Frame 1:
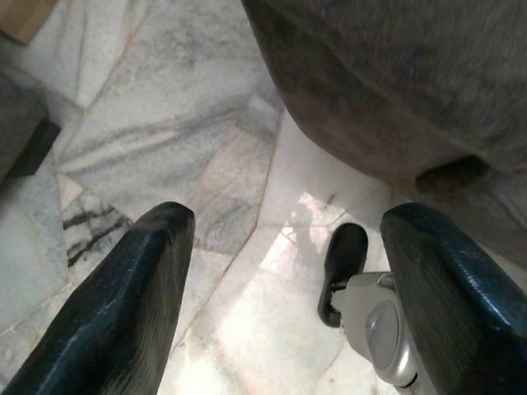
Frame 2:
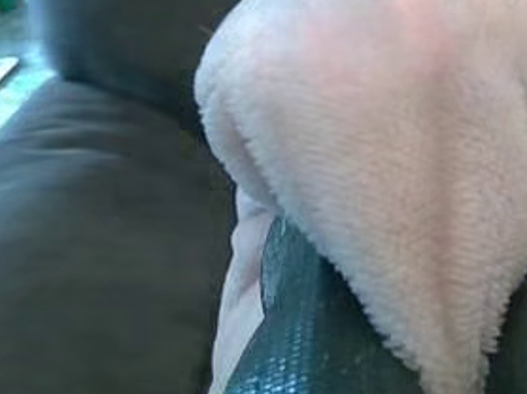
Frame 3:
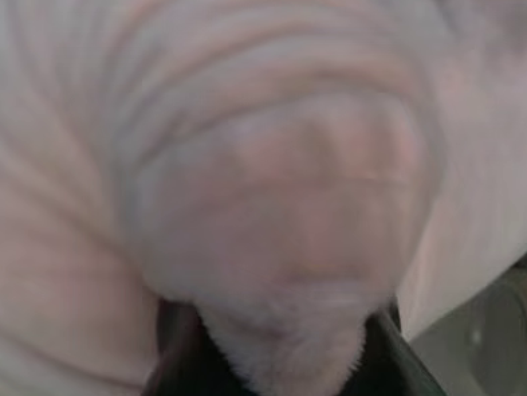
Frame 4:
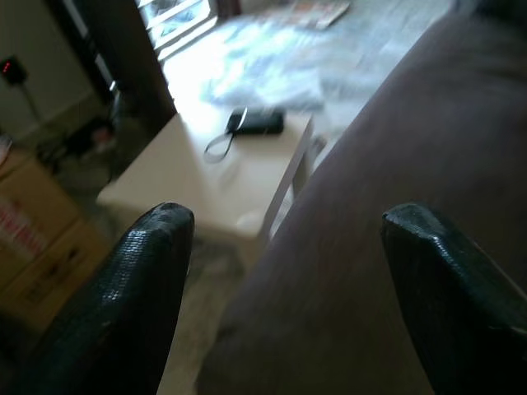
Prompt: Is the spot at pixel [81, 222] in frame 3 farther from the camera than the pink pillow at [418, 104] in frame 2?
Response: Yes

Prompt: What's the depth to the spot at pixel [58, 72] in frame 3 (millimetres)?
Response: 96 mm

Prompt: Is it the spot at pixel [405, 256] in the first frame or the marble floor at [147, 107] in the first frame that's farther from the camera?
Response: The marble floor at [147, 107] in the first frame

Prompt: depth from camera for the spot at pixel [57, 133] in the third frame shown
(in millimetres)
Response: 98 mm

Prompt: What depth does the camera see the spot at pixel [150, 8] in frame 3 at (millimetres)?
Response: 83 mm

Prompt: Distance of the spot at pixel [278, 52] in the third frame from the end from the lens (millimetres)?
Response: 66 mm

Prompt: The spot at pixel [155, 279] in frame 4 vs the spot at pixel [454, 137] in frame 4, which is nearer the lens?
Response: The spot at pixel [155, 279] in frame 4

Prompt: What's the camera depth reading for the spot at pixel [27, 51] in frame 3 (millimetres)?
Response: 99 mm

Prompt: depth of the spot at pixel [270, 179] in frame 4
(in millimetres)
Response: 677 mm

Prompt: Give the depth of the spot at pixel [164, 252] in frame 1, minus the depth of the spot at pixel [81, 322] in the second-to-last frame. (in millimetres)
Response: -28 mm

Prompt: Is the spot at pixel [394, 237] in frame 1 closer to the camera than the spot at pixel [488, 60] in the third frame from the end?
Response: No

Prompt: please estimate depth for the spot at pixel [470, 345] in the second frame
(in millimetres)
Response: 60 mm

